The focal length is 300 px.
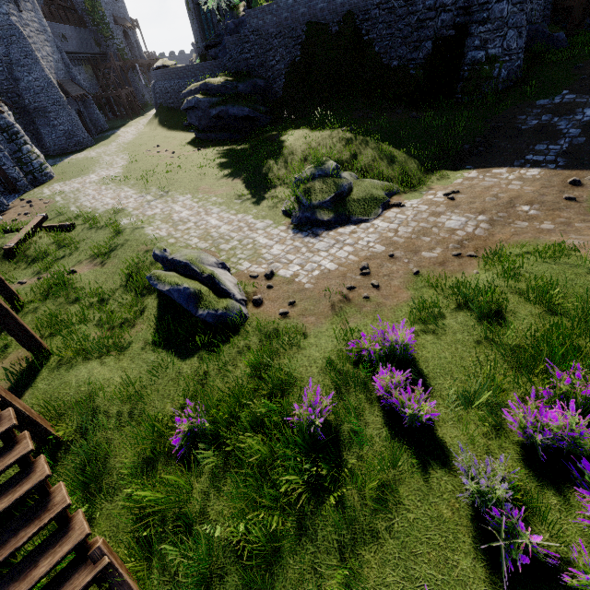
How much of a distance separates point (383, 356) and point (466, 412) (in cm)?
135

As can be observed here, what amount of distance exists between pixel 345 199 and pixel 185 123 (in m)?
25.4

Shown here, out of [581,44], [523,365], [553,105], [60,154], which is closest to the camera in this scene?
[523,365]

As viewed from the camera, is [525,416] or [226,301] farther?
[226,301]

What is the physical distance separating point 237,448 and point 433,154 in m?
13.5

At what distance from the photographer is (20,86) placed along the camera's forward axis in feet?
81.7

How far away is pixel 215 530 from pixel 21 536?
203 cm

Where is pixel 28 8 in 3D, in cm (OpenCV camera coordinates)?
(-2399, -2573, 2652)

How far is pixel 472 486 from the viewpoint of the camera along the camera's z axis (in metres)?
3.08

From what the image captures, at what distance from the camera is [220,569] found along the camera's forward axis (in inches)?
136

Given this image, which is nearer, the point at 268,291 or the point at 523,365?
the point at 523,365

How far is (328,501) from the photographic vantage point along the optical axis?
3703 mm

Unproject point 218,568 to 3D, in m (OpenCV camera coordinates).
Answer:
(-0.90, 3.21, 3.46)

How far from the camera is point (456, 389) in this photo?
445 centimetres

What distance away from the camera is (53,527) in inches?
149

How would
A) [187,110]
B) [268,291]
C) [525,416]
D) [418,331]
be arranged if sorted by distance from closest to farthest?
[525,416]
[418,331]
[268,291]
[187,110]

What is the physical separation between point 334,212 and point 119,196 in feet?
39.2

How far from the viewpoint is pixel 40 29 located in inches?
1093

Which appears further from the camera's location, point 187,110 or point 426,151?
point 187,110

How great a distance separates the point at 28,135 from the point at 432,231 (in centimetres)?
3566

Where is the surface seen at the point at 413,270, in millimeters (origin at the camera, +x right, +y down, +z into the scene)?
(2987, -616, 7438)

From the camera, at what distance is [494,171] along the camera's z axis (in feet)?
34.6

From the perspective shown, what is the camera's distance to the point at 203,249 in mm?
9758
